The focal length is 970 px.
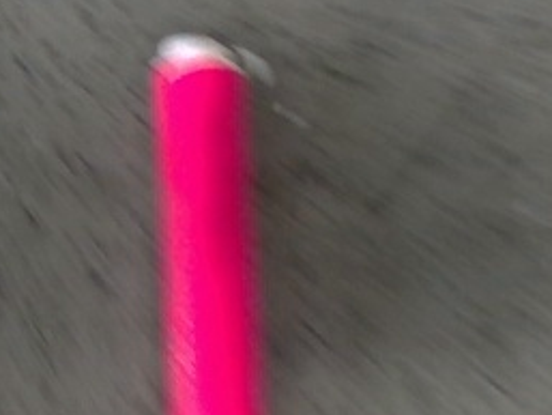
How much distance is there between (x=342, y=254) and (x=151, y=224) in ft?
0.117

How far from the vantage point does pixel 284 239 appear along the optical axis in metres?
0.178

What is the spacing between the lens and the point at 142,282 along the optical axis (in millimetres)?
177

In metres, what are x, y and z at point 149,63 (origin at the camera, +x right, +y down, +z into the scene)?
(-0.024, -0.033, 0.185)

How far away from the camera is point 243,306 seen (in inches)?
6.60

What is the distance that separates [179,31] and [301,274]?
0.197 ft

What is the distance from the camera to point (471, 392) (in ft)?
0.572

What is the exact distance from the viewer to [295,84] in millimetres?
184

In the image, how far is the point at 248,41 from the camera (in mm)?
186

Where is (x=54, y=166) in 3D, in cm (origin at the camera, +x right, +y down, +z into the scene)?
(-4.2, -0.9, 18.1)

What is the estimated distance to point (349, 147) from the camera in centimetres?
18.2

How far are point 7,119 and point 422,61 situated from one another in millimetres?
80

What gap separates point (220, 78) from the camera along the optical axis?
0.170m

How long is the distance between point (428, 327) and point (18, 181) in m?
0.082

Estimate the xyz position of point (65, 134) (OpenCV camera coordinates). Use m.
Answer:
(-0.040, -0.016, 0.182)

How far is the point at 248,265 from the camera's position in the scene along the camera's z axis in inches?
6.72

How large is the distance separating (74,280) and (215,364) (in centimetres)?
3.4
